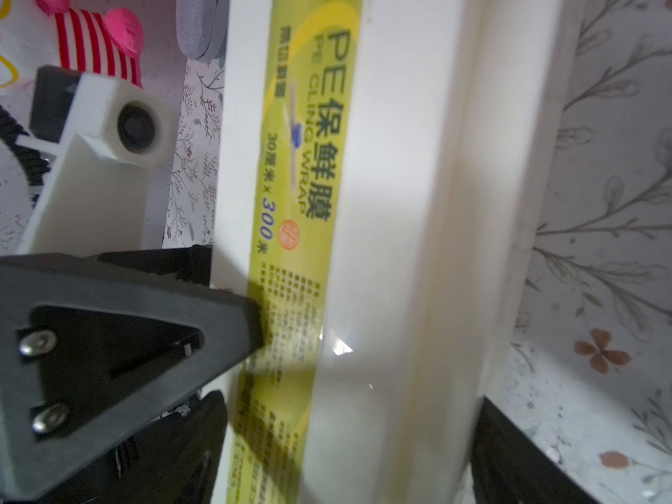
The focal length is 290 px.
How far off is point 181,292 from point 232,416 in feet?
0.152

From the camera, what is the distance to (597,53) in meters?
0.101

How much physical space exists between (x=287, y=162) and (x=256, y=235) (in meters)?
0.024

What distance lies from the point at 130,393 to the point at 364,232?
3.21 inches

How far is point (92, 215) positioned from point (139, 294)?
2.70 inches

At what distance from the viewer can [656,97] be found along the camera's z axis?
0.092 meters

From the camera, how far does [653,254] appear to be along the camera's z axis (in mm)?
93

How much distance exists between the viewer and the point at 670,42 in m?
0.089

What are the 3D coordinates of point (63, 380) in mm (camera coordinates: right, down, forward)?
(-82, 36, 89)

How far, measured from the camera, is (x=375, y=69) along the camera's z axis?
6.1 cm

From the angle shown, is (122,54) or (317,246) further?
(122,54)

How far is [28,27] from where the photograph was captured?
274 mm

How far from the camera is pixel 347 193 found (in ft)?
0.228

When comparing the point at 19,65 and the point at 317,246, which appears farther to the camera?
the point at 19,65

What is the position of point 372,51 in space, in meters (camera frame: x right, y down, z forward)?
(0.008, -0.041, 0.061)

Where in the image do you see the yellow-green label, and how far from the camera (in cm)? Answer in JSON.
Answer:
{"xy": [293, 183], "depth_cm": 8.0}

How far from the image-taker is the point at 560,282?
0.111 m

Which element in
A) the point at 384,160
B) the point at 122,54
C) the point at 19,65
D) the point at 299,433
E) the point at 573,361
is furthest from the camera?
the point at 122,54
